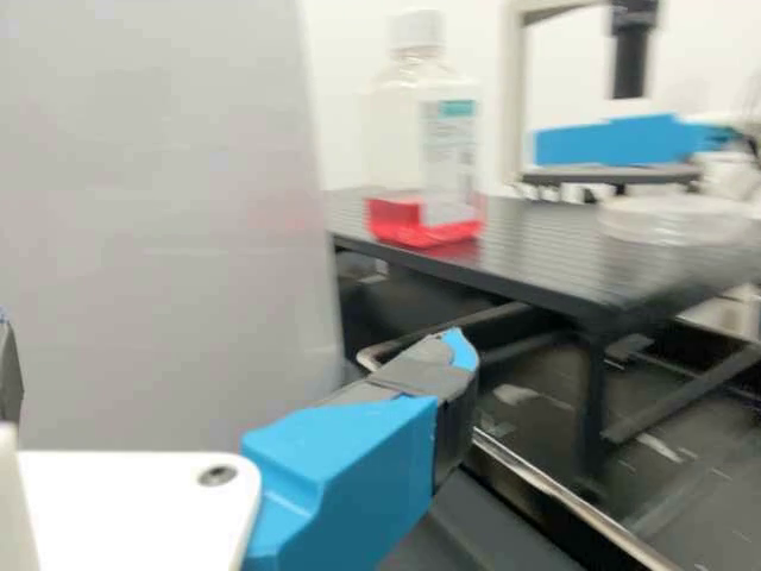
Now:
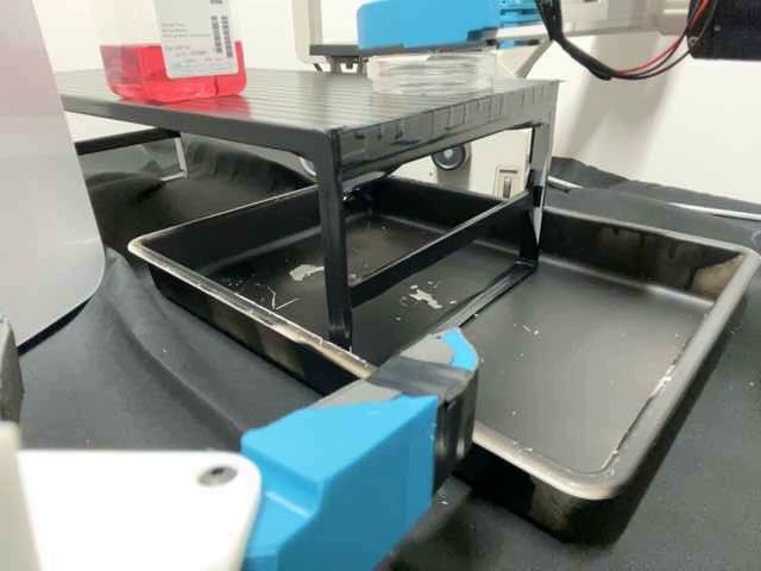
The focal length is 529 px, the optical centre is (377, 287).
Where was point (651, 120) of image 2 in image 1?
out of view
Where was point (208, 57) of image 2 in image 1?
[454, 207]
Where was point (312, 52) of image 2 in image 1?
[520, 180]
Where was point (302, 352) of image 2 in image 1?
[545, 501]
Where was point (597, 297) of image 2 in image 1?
out of view
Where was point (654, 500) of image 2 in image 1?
out of view
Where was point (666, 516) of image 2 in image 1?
out of view
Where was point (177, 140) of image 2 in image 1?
hidden
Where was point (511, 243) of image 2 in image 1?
[747, 383]
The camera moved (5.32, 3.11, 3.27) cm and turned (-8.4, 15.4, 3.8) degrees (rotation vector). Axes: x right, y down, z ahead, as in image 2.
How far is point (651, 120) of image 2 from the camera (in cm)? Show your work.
Match in image 1: out of view, so can't triangulate
Estimated depth ≈ 63.5 cm
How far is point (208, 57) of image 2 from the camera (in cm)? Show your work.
Match in image 1: (454, 207)
Lens distortion: small
Without the rotation = (454, 207) rotated by (8.4, -15.4, -3.8) degrees = (303, 125)
Parallax in x = 303 − 208 = 95 px
Pixels from centre = 303 − 377 = -74 px
Depth = (focal length × move right − pixels from centre × move ahead) ÷ parallax = (529 × 5.32 − (-74) × 3.27) ÷ 95 = (2814.28 − (-241.98)) ÷ 95 = 3056.26 ÷ 95 = 32.2 cm
